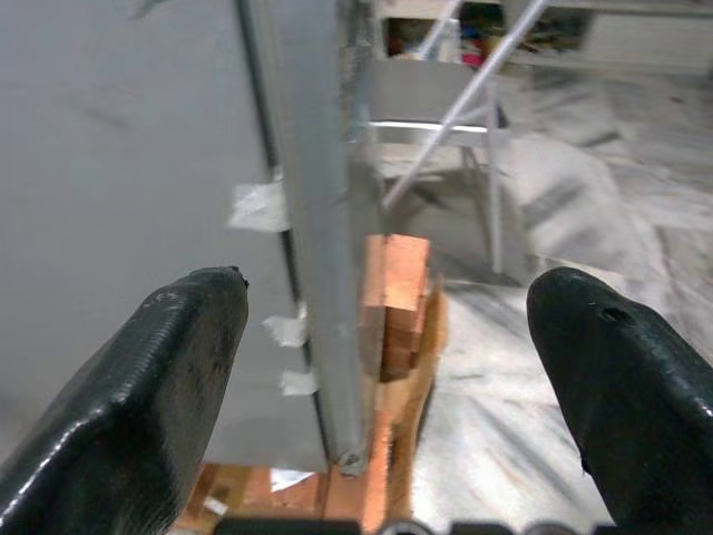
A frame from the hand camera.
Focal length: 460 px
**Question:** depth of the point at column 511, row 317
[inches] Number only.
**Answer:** 42

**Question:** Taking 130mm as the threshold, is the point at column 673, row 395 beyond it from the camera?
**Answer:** no

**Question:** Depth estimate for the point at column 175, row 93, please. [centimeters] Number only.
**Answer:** 22

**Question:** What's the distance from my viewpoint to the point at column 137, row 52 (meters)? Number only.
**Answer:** 0.21

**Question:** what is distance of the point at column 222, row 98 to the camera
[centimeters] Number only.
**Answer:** 22

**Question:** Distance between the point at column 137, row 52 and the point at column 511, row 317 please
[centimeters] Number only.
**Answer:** 99

